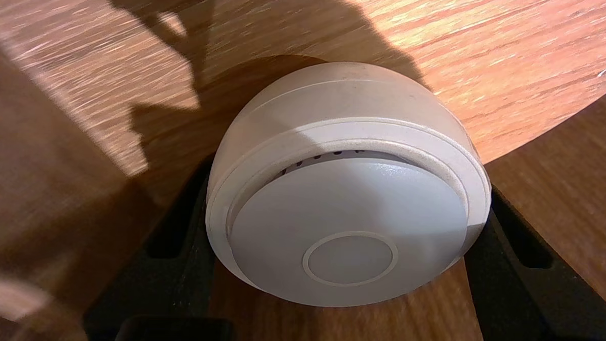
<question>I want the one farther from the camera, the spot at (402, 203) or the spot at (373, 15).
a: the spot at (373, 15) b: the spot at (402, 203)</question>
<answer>a: the spot at (373, 15)</answer>
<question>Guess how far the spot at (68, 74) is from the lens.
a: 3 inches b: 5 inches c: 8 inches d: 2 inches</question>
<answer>b: 5 inches</answer>
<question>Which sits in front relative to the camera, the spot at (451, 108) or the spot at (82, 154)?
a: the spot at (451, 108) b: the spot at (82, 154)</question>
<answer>b: the spot at (82, 154)</answer>
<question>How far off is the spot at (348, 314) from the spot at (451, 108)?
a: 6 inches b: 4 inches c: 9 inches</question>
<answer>b: 4 inches</answer>
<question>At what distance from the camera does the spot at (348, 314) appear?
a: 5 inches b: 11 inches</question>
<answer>a: 5 inches</answer>
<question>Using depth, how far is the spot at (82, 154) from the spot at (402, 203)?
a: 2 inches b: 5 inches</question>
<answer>b: 5 inches</answer>
